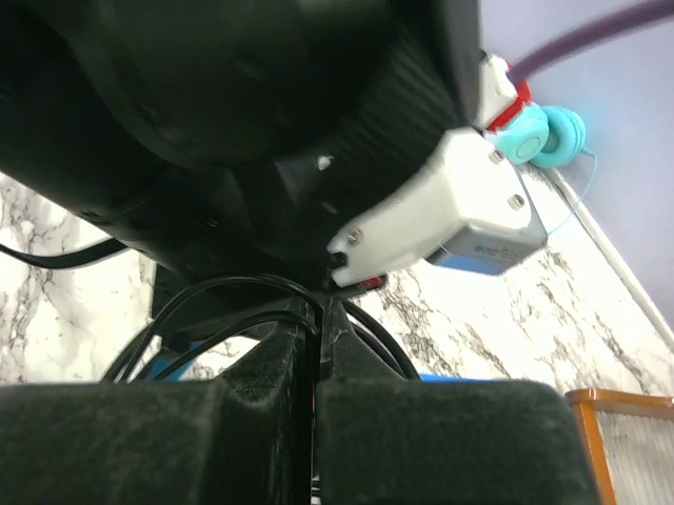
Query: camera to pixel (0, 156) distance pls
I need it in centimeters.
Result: 9.0 cm
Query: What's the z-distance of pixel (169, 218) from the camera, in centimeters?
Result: 11.8 cm
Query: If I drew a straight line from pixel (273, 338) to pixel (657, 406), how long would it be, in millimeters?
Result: 450 mm
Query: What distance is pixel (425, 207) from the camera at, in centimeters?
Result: 13.2 cm
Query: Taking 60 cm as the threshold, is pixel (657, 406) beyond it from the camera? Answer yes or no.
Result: no
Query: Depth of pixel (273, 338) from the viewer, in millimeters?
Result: 103 mm
